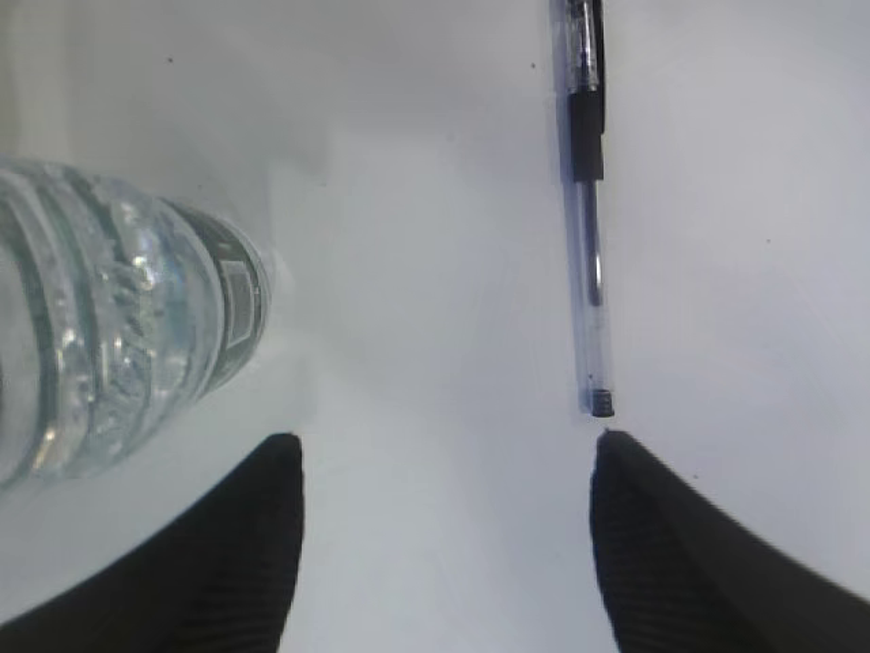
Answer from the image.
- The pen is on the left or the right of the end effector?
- right
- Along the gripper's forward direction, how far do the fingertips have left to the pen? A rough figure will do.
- 15cm
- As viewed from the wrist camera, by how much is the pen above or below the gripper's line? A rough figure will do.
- up by 8cm
